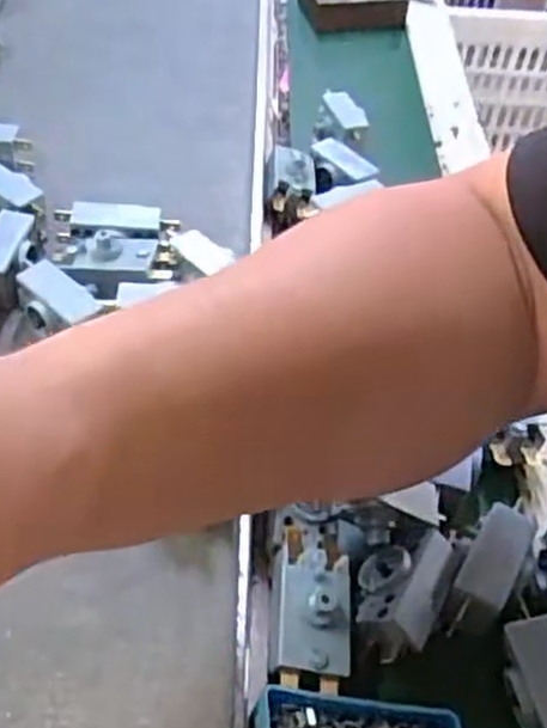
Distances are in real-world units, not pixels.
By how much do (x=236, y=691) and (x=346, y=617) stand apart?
0.176 feet

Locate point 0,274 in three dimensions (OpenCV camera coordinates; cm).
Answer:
(-13.3, -4.4, 39.0)

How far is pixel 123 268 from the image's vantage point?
15.59 inches

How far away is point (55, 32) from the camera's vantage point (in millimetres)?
601

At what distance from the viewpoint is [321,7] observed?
70.4 centimetres

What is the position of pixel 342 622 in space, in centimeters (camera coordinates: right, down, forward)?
(2.4, 9.8, 33.2)

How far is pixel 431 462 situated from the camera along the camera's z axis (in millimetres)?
268

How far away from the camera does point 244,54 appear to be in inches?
24.58

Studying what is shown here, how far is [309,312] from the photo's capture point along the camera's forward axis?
0.205 metres

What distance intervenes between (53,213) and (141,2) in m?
0.301

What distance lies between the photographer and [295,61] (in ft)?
2.240

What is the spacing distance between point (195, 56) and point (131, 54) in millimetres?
49

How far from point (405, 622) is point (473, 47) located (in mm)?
925

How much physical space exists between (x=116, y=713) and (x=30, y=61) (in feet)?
1.485

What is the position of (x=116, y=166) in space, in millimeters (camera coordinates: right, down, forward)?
(-95, -119, 485)

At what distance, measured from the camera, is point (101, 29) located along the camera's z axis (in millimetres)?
618

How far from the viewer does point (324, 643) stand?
0.327m

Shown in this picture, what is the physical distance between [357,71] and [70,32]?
0.230 meters
